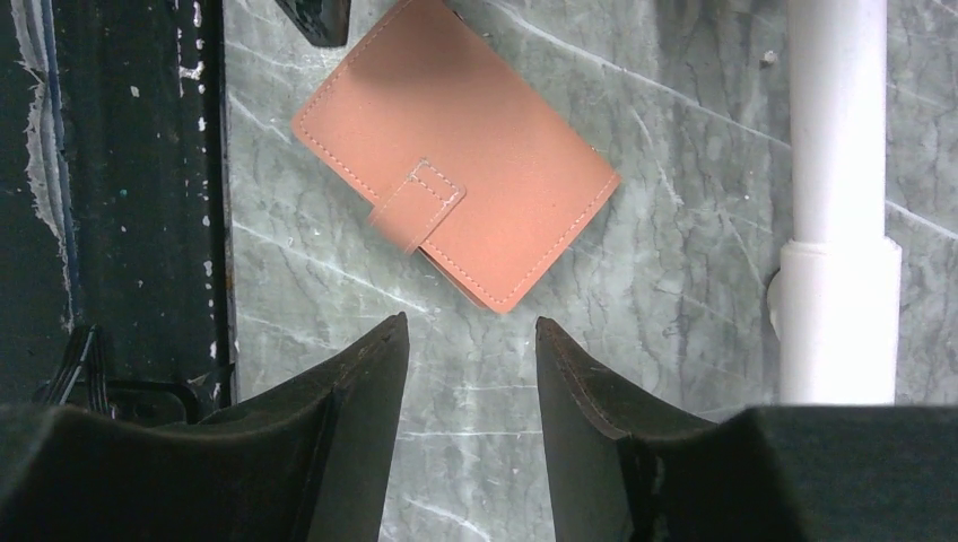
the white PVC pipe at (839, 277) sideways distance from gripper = 117mm to the right
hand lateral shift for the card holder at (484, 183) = 4mm to the right
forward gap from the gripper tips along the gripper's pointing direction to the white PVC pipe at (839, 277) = 16mm
